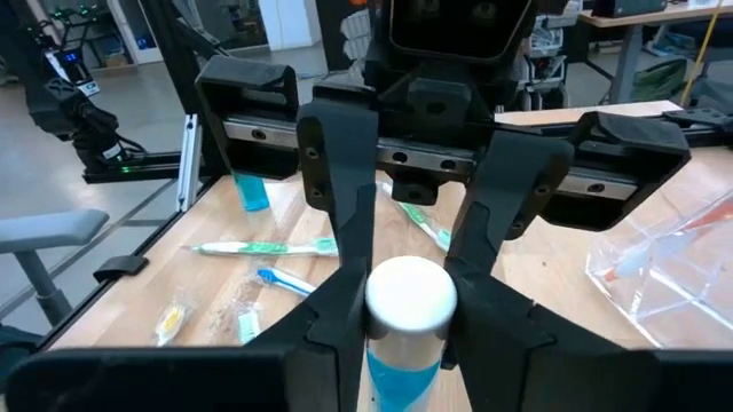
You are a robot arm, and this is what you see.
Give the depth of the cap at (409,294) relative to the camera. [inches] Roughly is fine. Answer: About 3in
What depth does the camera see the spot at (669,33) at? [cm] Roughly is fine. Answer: About 245cm
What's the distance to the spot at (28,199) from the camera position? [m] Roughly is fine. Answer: About 2.56m
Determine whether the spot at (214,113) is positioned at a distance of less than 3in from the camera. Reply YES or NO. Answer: NO
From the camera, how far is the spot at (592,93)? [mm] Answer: About 2754mm
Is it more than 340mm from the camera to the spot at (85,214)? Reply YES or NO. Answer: YES
